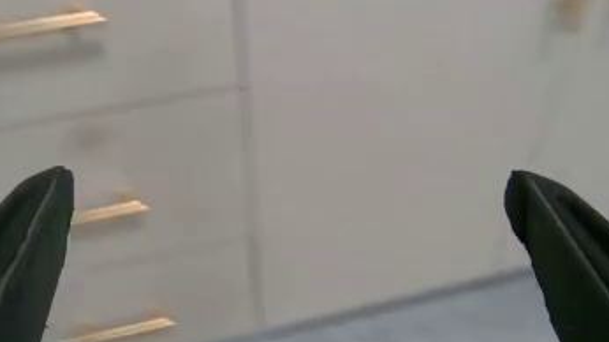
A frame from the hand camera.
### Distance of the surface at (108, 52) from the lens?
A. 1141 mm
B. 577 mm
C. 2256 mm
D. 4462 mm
B. 577 mm

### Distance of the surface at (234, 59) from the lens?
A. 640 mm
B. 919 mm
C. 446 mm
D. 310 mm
A. 640 mm

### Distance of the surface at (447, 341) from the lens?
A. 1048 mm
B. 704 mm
A. 1048 mm

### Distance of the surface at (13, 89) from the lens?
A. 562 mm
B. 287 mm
A. 562 mm

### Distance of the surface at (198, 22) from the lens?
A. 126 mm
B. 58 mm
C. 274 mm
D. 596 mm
D. 596 mm

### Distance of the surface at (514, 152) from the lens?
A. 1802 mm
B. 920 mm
B. 920 mm

